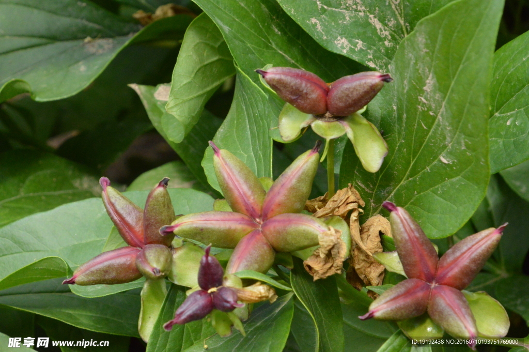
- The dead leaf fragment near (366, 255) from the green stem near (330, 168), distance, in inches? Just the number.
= 1.3
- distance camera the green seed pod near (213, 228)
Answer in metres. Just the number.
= 0.227
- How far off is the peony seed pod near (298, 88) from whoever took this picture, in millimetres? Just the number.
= 231
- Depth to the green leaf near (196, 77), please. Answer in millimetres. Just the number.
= 291
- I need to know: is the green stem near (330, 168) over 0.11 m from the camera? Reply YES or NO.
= YES.
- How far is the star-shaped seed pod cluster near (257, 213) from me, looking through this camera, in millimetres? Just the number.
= 234
